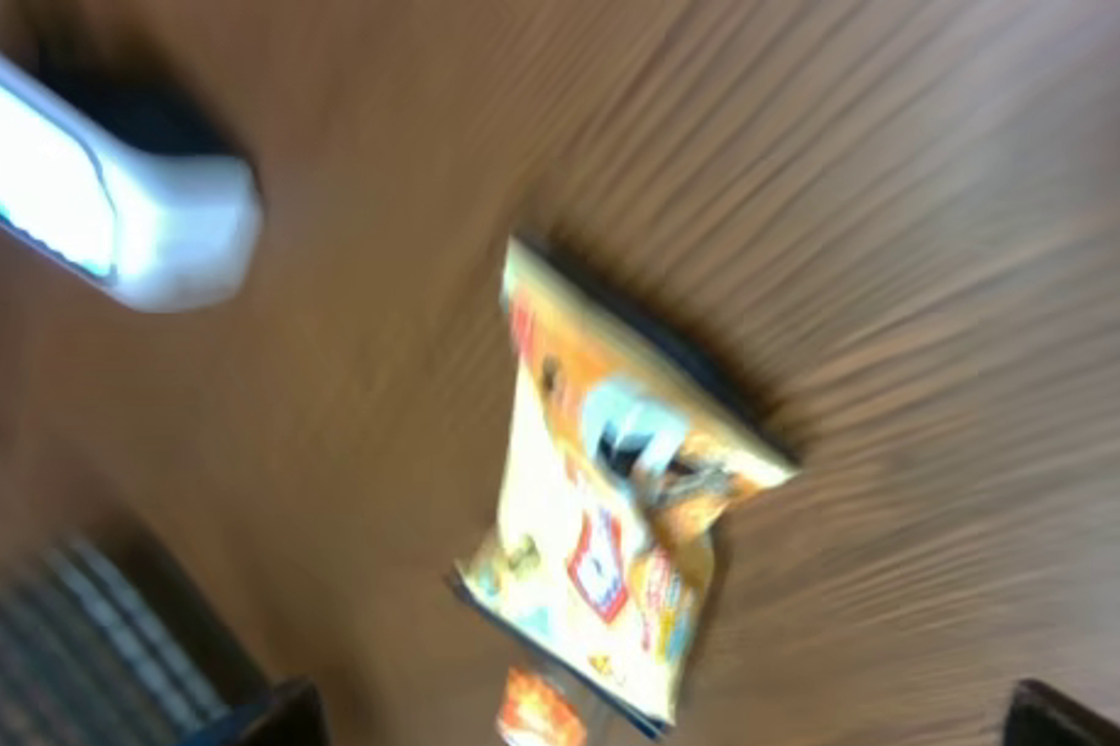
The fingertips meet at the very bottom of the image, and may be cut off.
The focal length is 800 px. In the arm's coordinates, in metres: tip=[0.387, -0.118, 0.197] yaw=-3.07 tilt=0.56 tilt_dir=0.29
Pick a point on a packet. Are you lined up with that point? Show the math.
Packet: at (641, 451)
Going straight down, the gripper lands at: (1008, 262)
Offset right in the image ≈ -0.118 m
Offset up in the image ≈ -0.095 m
Image right, in the arm's axes = (cos(yaw), sin(yaw)) = (cos(-3.07), sin(-3.07)) = (-0.997, -0.072)
Image up, in the arm's axes = (-sin(yaw), cos(yaw)) = (0.072, -0.997)
Move = offset right × image right + offset up × image up = -0.118 × (-0.997, -0.072) + (-0.095) × (0.072, -0.997) = (0.111, 0.103) m
New position = tip + move = (0.387, -0.118) + (0.111, 0.103) = (0.498, -0.015) m
Distance to move = √(0.111² + 0.103²) = 0.151 m
Lined up (within 0.02 m)? 0.151 ≥ 0.02, so no
